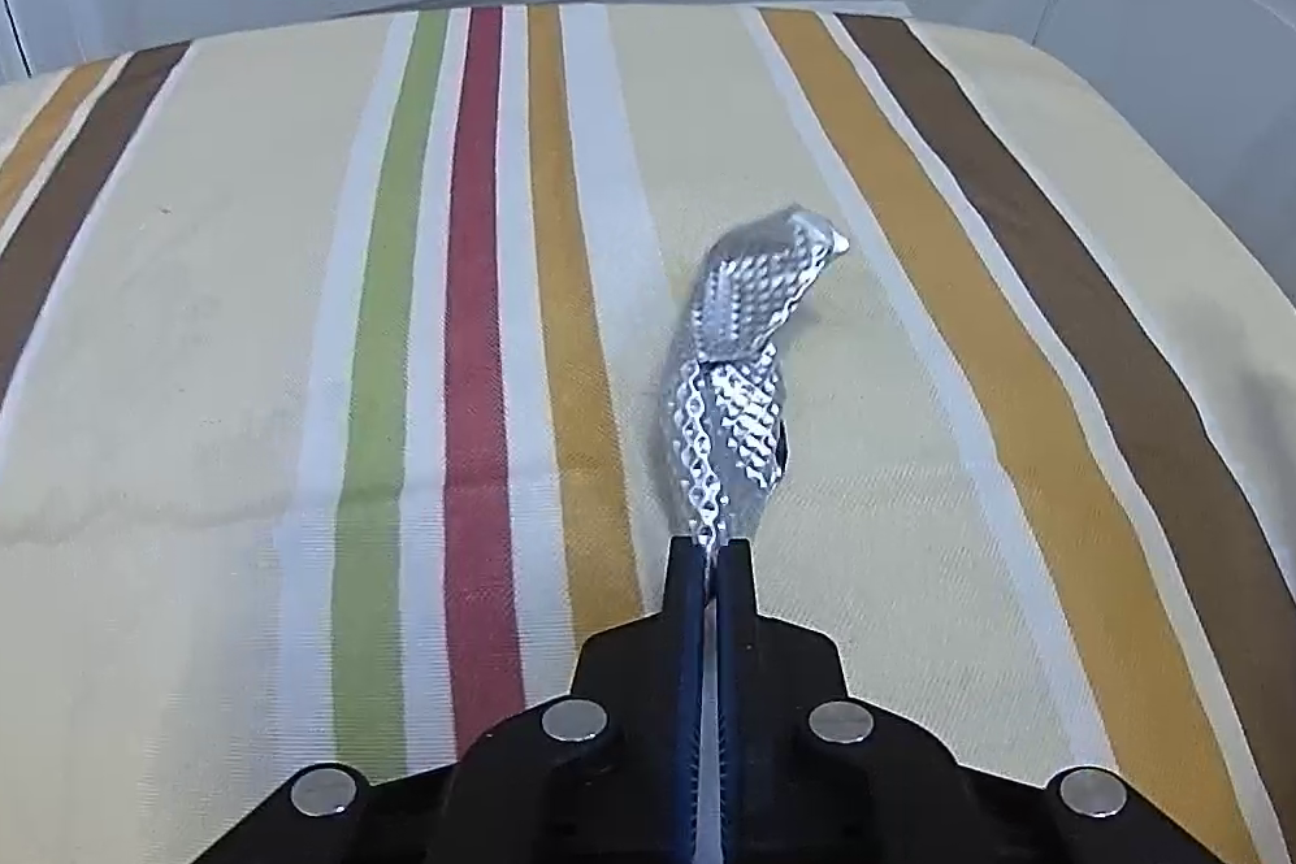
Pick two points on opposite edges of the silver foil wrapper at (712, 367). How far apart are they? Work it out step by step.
Actual size ≈ 2.2 cm
Endpoints: (668, 355), (783, 388)
Size in the image = √((783 - 668)² + (388 - 355)²) = 120 px
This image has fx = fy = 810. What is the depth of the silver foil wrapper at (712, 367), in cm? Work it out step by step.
Distance = focal length × actual size / size in the image = 810 × 2.2 / 120 = 14.9 cm
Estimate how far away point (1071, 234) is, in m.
0.213
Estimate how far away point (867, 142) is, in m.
0.230
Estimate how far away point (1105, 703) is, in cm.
12.3
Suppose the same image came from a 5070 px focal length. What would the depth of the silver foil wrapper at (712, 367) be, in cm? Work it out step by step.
Distance = focal length × actual size / size in the image = 5070 × 2.2 / 120 = 93.0 cm
